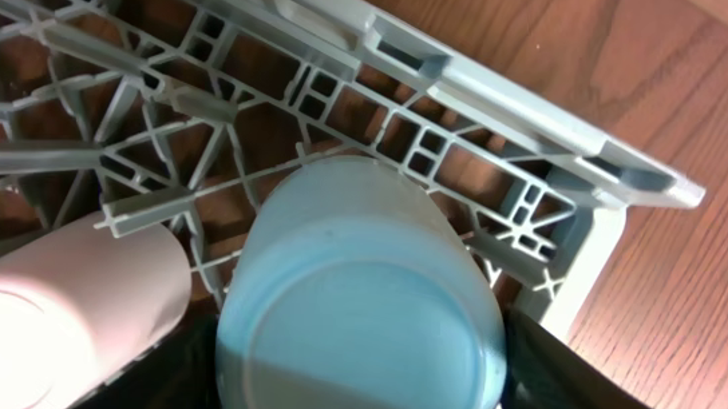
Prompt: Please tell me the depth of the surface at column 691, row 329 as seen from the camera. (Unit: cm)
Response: 28.8 cm

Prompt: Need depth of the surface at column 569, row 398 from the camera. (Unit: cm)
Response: 6.7 cm

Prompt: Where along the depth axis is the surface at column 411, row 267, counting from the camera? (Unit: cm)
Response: 8.0 cm

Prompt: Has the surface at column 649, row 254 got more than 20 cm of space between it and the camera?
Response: yes

